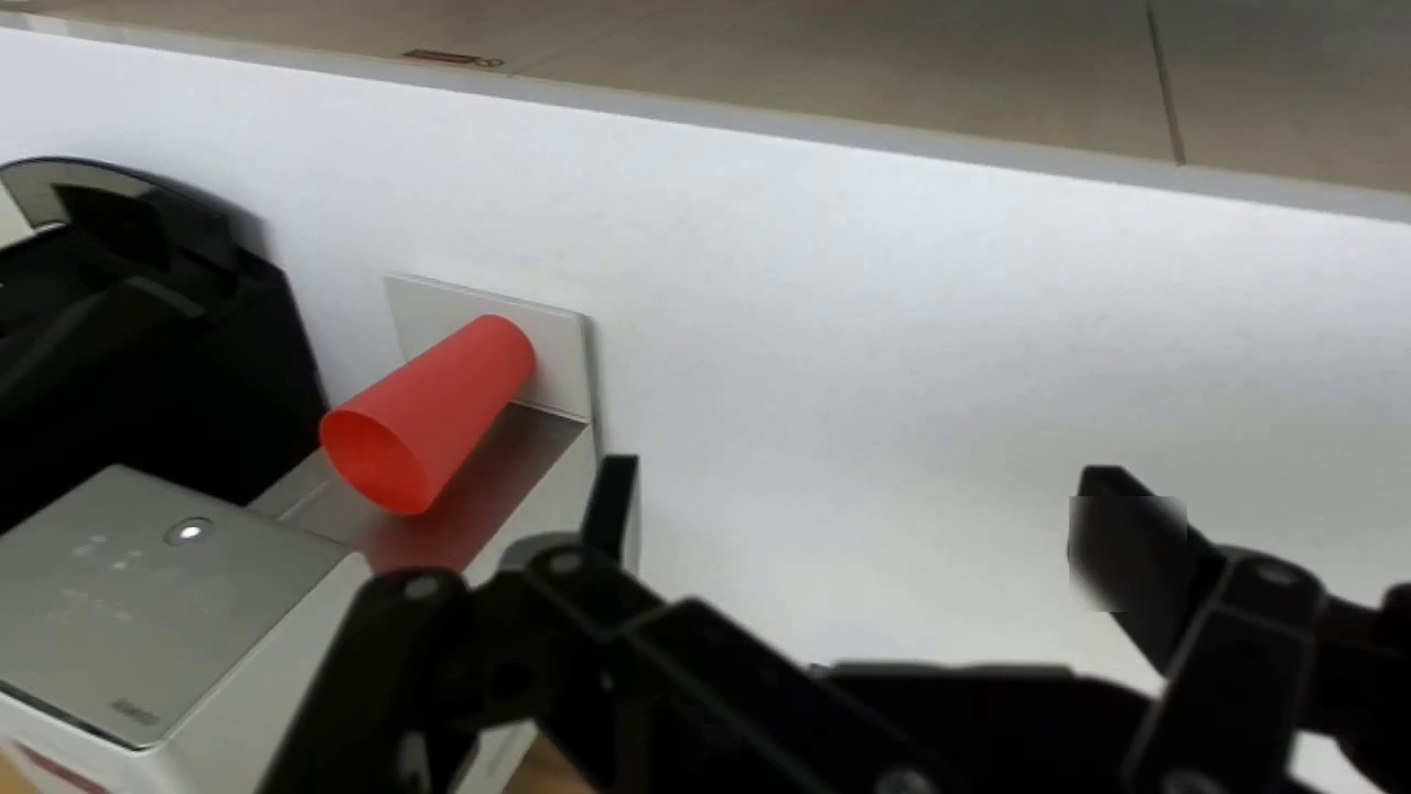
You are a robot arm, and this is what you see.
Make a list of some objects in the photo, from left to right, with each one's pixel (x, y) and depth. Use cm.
- white coffee machine: [159, 636], 37.8 cm
- red plastic cup: [399, 441], 53.8 cm

